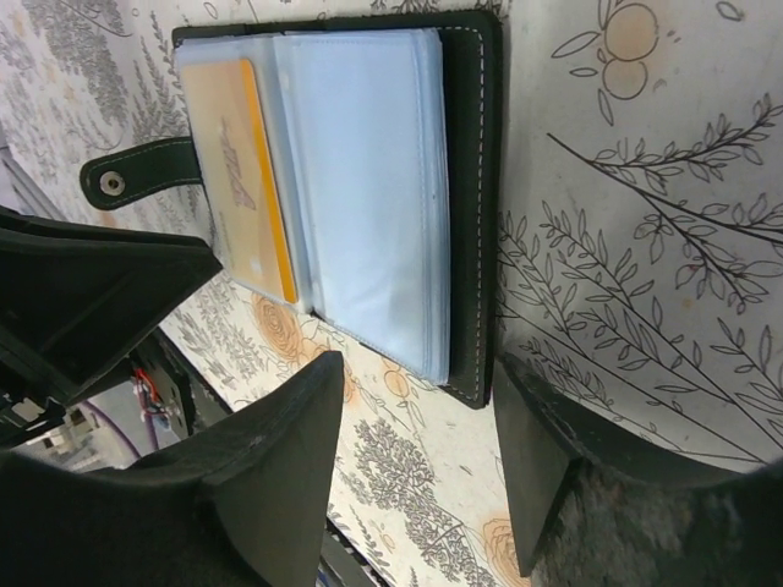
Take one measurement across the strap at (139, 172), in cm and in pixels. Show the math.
Real size ≈ 2.0 cm
Edges: (132, 148), (146, 195)
Apparent size = √((146 - 132)² + (195 - 148)²) = 49 px
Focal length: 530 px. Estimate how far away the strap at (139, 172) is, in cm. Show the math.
Depth = focal length × real size / apparent size = 530 × 2.0 / 49 = 21.6 cm
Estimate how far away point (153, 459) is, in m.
0.075
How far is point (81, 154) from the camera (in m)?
0.361
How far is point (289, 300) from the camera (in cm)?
20.0
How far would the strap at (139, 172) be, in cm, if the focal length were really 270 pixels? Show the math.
Depth = focal length × real size / apparent size = 270 × 2.0 / 49 = 11.0 cm
